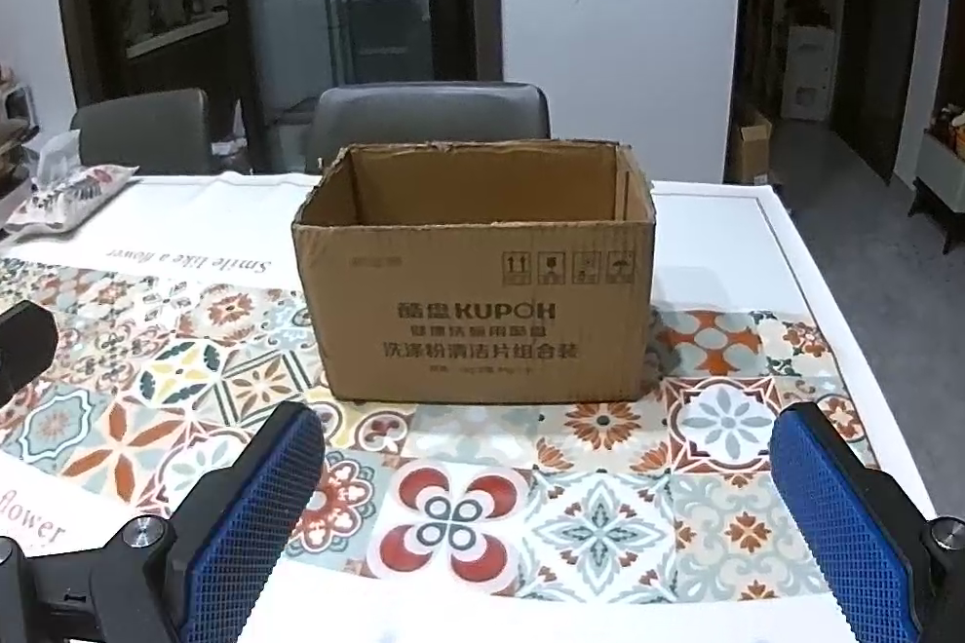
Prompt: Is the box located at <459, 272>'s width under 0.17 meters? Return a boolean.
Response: false

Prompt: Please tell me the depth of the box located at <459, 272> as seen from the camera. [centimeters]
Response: 37.3 centimeters

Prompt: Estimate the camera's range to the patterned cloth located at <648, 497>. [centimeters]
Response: 35.6 centimeters

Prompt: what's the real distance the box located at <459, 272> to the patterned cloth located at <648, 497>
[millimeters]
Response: 189 millimeters

